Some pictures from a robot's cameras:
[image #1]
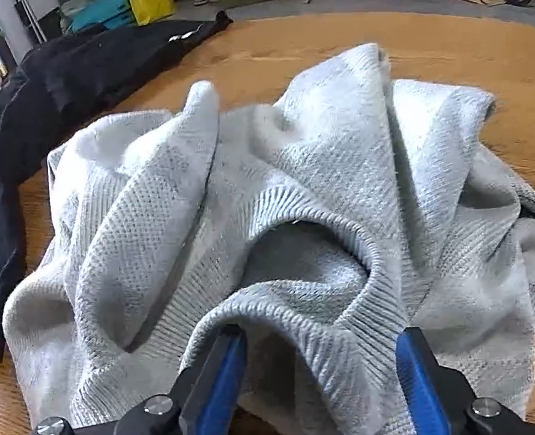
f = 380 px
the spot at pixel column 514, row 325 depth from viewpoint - 0.189 metres
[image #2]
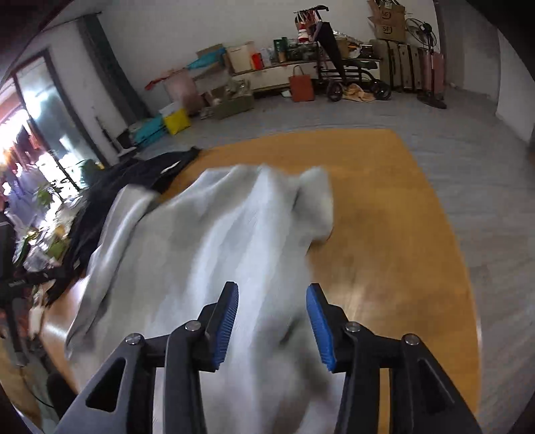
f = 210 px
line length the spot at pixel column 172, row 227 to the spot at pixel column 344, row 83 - 2.235 metres
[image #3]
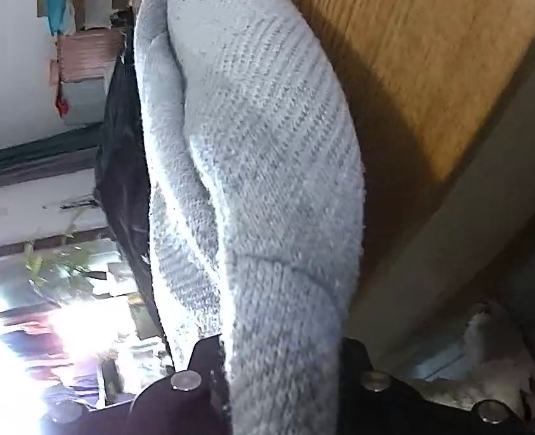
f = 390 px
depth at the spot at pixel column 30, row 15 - 2.197 metres
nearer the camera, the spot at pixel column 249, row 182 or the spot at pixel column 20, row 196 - the spot at pixel column 249, row 182
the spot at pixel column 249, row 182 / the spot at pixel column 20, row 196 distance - 3.563 metres
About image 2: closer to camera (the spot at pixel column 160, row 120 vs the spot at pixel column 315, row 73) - the spot at pixel column 315, row 73
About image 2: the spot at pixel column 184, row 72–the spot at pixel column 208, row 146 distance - 1.398 metres
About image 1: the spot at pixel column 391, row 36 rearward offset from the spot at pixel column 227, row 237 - 0.284 metres
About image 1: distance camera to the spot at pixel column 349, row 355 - 0.134 metres
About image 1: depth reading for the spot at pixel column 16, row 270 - 0.325 metres
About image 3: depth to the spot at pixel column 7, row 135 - 2.885 metres
